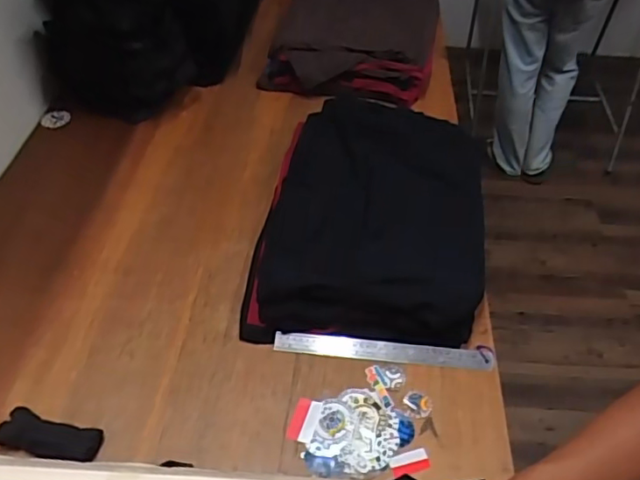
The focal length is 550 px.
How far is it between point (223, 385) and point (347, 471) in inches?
8.25

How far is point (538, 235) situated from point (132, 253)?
154.5 centimetres

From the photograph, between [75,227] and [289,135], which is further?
[289,135]

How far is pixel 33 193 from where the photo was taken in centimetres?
106.9

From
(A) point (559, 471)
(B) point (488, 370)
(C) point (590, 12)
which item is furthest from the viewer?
(C) point (590, 12)

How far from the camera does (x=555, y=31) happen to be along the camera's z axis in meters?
1.87

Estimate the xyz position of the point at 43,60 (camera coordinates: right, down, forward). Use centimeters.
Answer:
(-57.7, -37.7, 120.8)

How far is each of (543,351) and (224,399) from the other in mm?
1261

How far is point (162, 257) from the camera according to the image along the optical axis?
0.96 metres

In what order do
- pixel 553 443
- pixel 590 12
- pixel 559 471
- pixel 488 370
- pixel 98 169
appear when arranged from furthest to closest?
pixel 590 12 → pixel 553 443 → pixel 98 169 → pixel 488 370 → pixel 559 471

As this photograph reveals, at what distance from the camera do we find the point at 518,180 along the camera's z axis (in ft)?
7.26

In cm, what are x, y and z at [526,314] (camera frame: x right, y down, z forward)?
(69.0, 24.7, 180.0)

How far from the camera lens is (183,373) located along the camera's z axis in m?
0.81

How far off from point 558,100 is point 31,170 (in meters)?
1.88

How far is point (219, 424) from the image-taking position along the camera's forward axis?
76.4cm

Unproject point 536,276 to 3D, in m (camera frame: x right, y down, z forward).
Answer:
(0.763, 0.128, 1.899)

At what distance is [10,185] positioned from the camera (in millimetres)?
1085

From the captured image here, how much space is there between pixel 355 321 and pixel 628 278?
1529 millimetres

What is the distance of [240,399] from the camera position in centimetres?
78.2

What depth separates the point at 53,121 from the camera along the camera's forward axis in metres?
1.21

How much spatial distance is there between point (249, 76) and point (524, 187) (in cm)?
135.7

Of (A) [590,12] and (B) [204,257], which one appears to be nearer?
(B) [204,257]

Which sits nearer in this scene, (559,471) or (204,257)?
(559,471)
